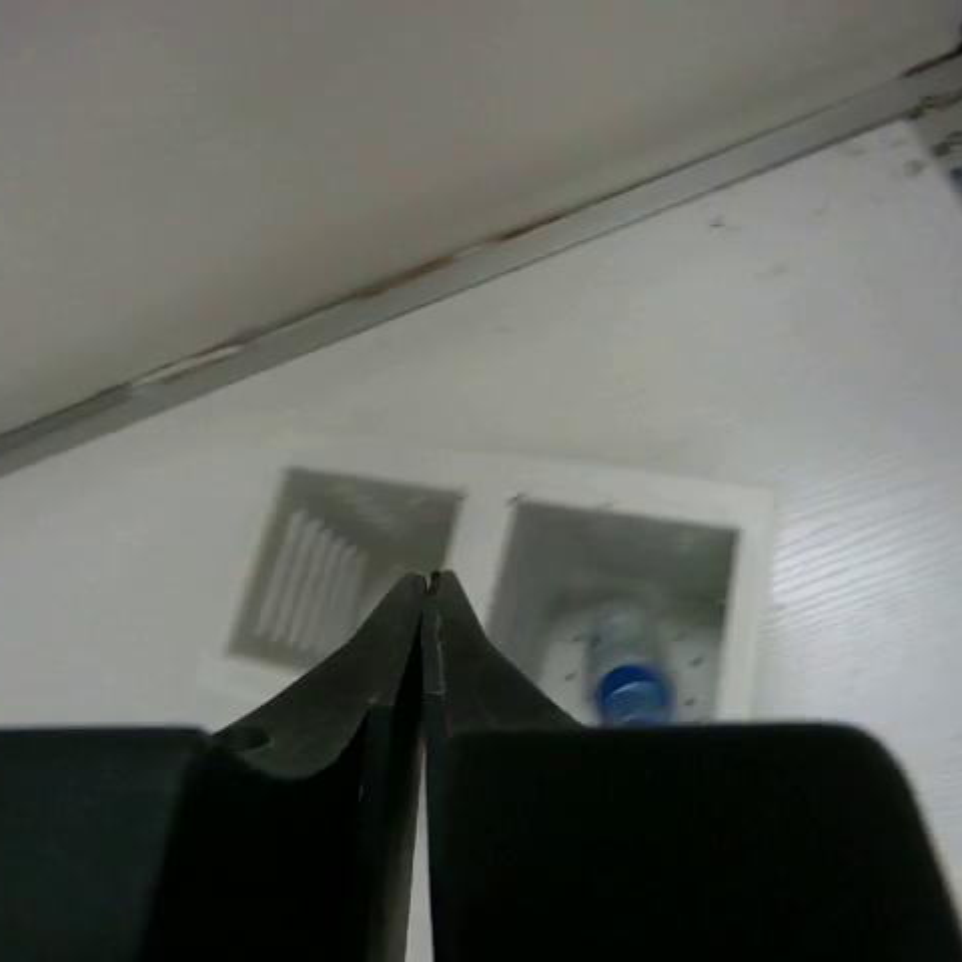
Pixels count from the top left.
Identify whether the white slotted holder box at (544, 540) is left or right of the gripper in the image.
That's right.
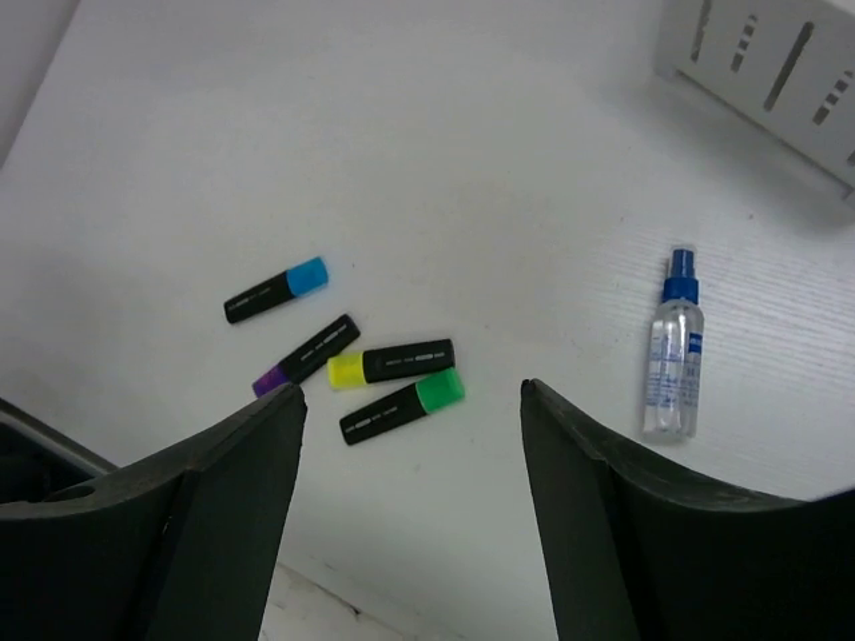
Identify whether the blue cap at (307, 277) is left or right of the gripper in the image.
That's left.
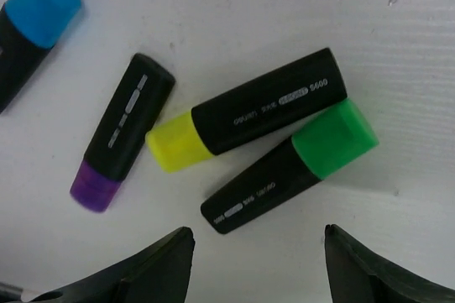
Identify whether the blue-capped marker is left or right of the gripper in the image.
That's left.
